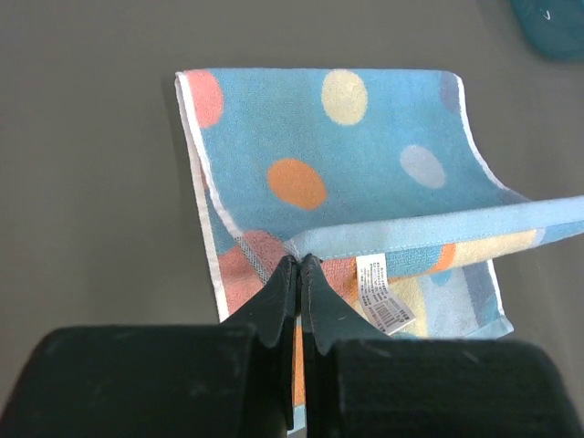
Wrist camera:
depth from camera for pixel (495, 345)
Answer in meters. Roughly is fine. -> ~0.03 metres
whats closer to the camera pixel (282, 213) or the white care tag @ (384, 301) -> the white care tag @ (384, 301)
How far is pixel (481, 203) from where the picture was taken in meters? Roughly is fine. -> ~0.30 metres
Pixel (481, 203) from the white care tag @ (384, 301), distance in meters? Roughly is fine. -> ~0.19 metres
Compared with pixel (15, 272), is pixel (337, 123) farther from the camera? Answer yes or no. -> yes
I'm wondering how far pixel (15, 272) is from pixel (337, 123). Answer in meters. Roughly is fine. -> ~0.23 metres
How far does the camera sit from pixel (32, 128) in meters? Roughly is fine. -> ~0.21 metres
